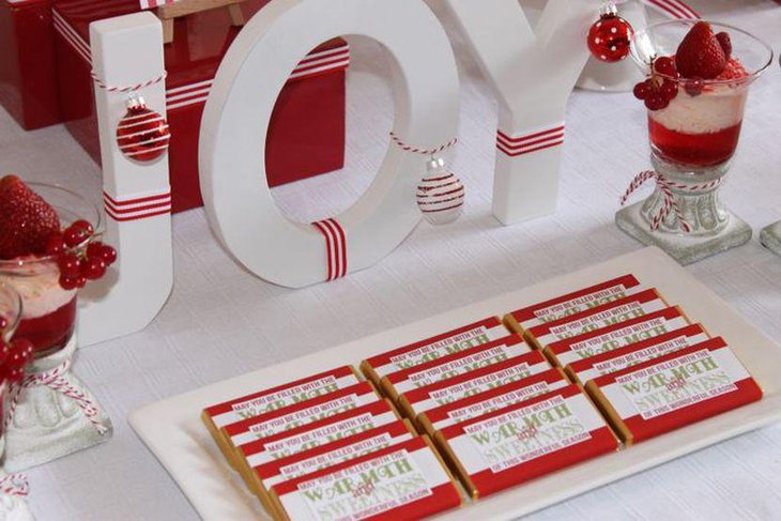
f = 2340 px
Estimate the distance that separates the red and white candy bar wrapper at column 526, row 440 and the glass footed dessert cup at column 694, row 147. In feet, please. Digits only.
0.8

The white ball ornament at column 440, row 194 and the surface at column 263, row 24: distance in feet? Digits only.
0.5

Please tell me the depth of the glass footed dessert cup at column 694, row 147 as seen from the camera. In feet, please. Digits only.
4.2

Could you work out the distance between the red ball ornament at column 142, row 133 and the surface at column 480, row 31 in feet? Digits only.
0.7

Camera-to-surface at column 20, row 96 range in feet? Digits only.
4.5

